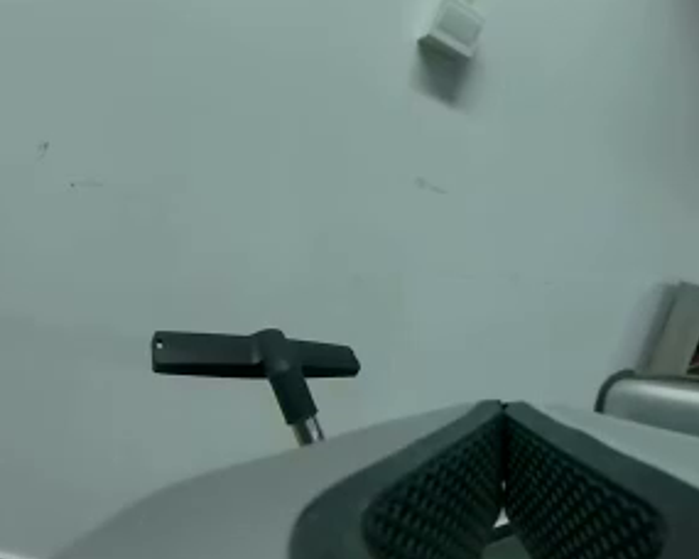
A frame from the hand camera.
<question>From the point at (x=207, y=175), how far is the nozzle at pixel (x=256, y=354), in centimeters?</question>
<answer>Around 26.3 centimeters.</answer>
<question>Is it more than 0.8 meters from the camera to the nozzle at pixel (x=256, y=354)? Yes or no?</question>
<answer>no</answer>
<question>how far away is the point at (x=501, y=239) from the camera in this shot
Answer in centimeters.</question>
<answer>69.1 centimeters or so.</answer>
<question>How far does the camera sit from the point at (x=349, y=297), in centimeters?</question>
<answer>The camera is 65.6 centimeters from the point at (x=349, y=297).</answer>
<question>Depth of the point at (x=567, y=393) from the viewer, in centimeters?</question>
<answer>It's 92.4 centimeters away.</answer>
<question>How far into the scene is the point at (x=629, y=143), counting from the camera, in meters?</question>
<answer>It's roughly 0.692 meters from the lens.</answer>
